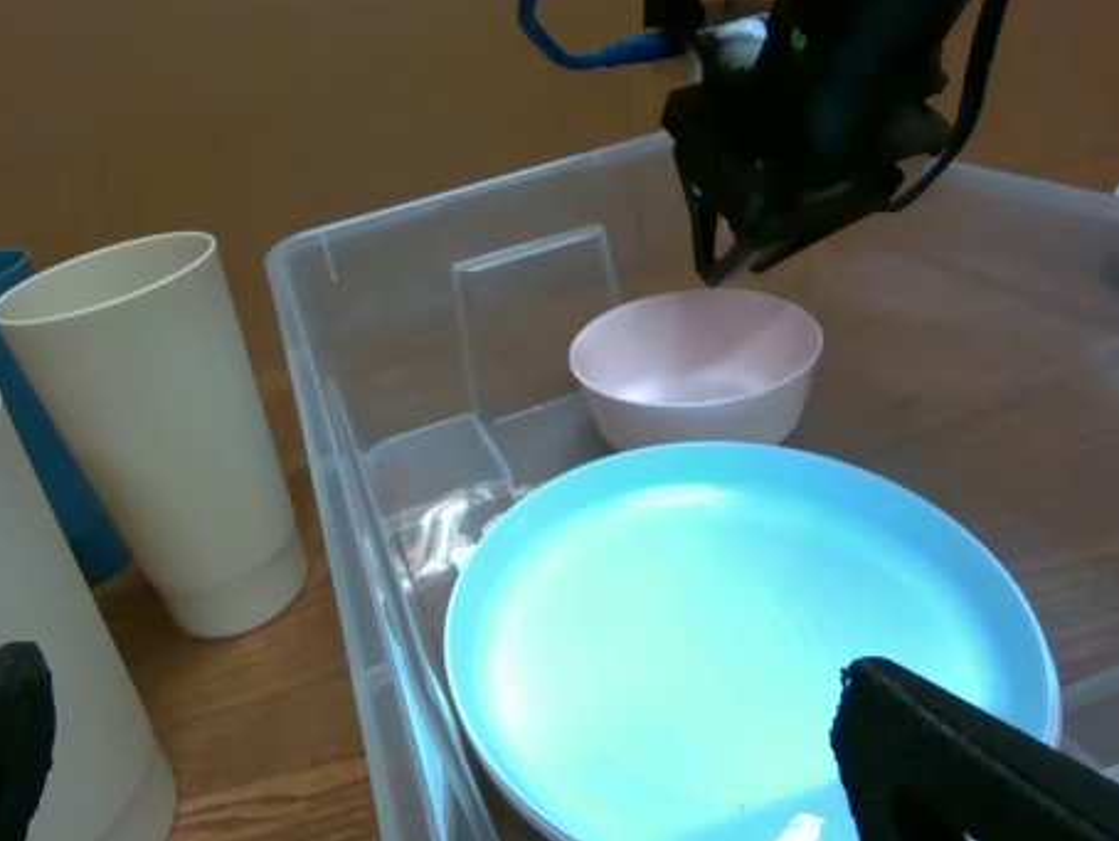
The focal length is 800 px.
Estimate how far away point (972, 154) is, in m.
0.63
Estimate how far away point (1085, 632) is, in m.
0.27
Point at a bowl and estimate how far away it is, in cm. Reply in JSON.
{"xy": [691, 363], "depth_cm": 42.8}
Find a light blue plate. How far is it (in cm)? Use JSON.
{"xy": [703, 570], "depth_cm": 31.7}
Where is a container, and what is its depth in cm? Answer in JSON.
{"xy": [1107, 469], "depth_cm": 33.5}
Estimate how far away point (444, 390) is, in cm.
46.9
